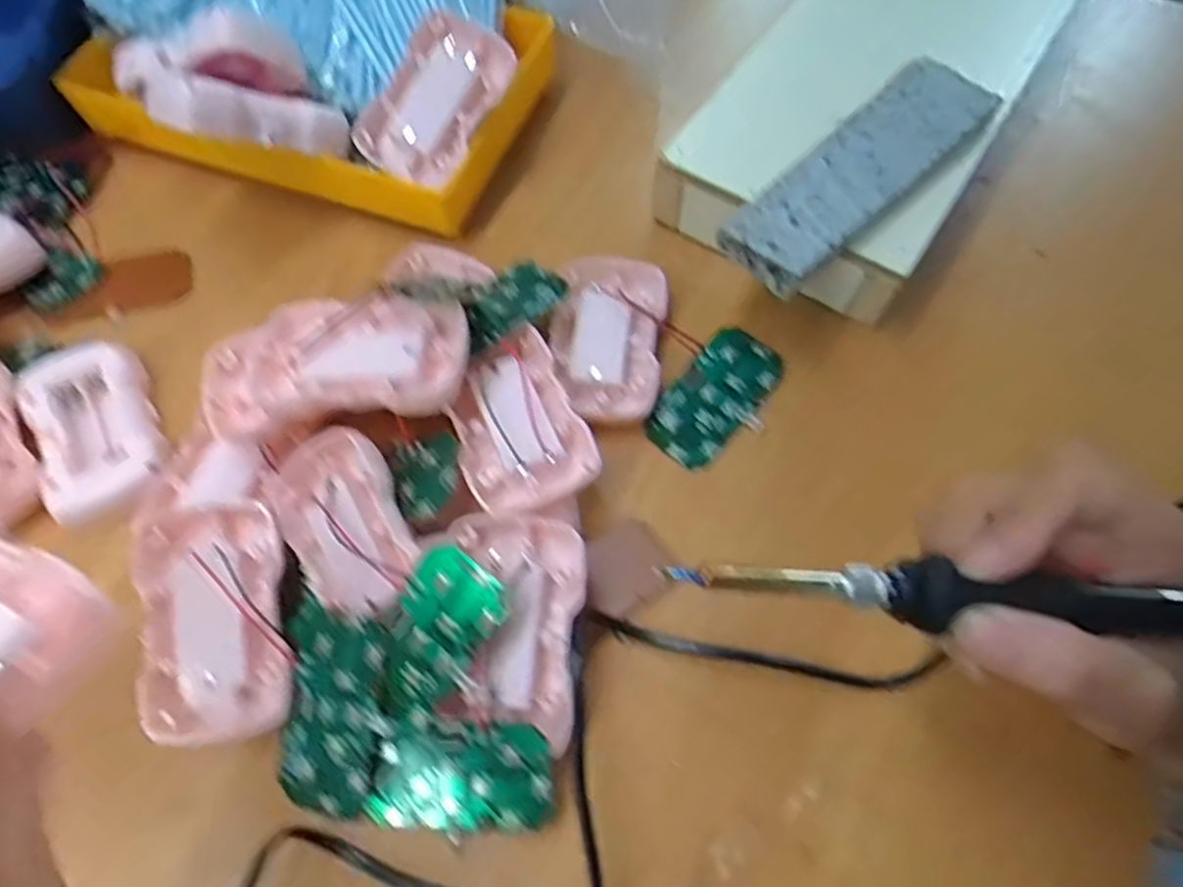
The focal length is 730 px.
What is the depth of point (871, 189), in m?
0.334
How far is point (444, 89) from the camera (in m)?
0.369
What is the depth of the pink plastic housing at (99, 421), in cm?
33.3
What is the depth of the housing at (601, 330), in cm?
36.1
